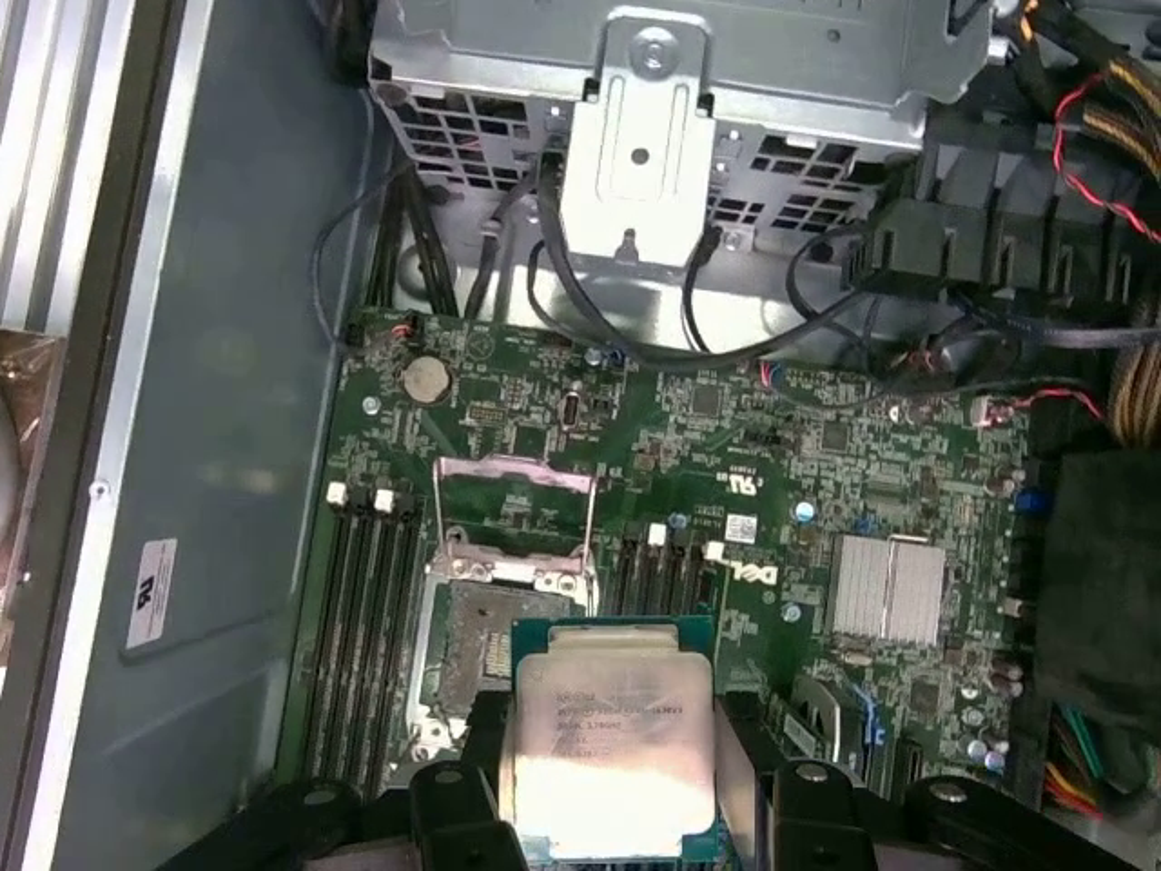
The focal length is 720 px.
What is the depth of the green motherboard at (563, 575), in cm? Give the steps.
Actual size ≈ 30.2 cm
Endpoints: (312, 543), (1003, 632)
Apparent size = √((1003 - 312)² + (632 - 543)²) = 697 px
Distance from the camera = focal length × actual size / apparent size = 720 × 30.2 / 697 = 31.2 cm
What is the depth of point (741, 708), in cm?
14.7
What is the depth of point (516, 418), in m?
0.318
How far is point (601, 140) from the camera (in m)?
0.242
